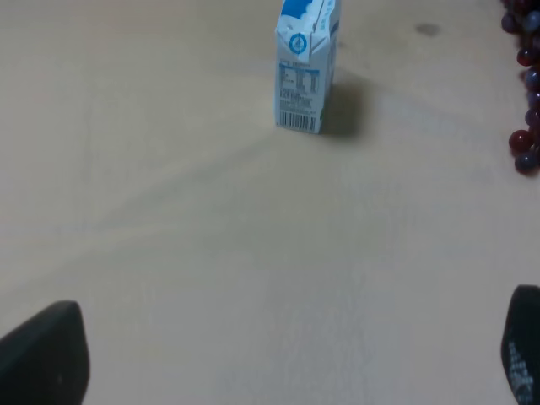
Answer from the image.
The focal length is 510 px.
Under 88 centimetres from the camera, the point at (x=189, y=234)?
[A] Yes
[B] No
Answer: A
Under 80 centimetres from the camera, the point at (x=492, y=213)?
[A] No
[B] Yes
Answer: B
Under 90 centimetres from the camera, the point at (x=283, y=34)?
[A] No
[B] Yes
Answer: B
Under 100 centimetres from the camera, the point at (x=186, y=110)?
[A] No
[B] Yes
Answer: B
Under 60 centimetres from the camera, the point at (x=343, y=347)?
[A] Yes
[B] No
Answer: A
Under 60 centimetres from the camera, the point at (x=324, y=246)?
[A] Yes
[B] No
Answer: A
